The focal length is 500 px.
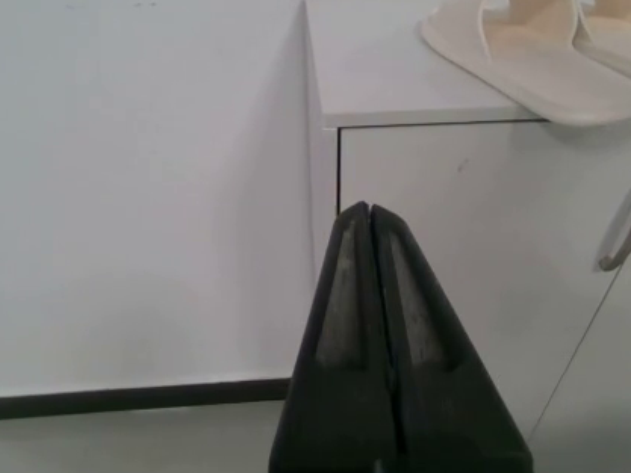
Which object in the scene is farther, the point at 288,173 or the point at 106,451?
the point at 106,451

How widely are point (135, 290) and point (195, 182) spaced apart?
0.707 ft

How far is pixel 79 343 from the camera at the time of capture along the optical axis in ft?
2.583

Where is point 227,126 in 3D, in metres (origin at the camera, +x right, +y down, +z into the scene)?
(-0.097, -0.122, 0.553)

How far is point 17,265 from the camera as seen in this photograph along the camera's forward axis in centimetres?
67.0

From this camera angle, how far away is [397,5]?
1.390 feet

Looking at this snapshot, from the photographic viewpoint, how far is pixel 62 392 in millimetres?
848

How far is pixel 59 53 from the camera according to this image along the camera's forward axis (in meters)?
0.493

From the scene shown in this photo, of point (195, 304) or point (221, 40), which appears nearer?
point (221, 40)

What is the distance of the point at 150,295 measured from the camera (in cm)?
72.1

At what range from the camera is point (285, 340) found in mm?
814

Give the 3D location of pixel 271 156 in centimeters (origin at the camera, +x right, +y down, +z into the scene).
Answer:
(-5.0, -9.3, 58.1)

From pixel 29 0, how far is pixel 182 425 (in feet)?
2.173

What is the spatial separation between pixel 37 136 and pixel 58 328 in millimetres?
338

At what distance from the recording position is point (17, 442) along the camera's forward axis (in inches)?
32.64

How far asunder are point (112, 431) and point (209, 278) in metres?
0.359

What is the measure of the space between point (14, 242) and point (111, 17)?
1.102 ft

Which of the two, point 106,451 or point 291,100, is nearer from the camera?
point 291,100

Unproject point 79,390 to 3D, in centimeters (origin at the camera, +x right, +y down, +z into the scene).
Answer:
(-40.9, 26.8, 86.3)

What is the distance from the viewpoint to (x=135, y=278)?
69.8 centimetres

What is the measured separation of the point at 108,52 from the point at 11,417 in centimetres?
68.8
